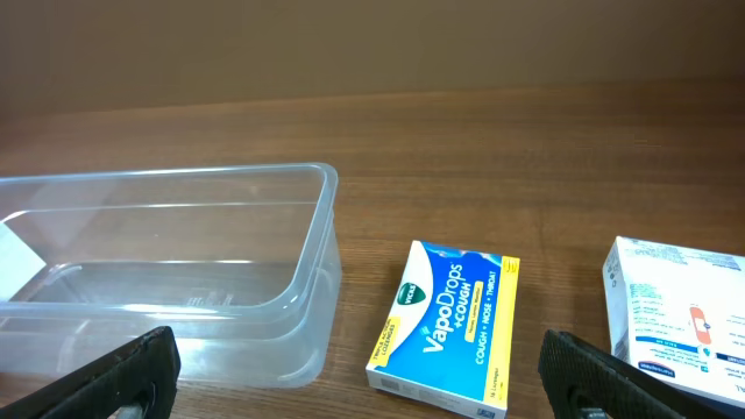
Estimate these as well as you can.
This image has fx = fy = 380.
Operator: Give the sideways, vertical and forward/back distances from the fingertips to the box at pixel 438,362.
Robot: You'd move 1.6 inches to the right, 4.1 inches down and 3.7 inches forward.
Operator: How far must the jaws travel forward to reach the level of the container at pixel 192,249?
Robot: Around 8.8 inches to go.
Operator: Give me the side offset to the container, measured from the fingertips.
Robot: Just about 6.4 inches to the left.
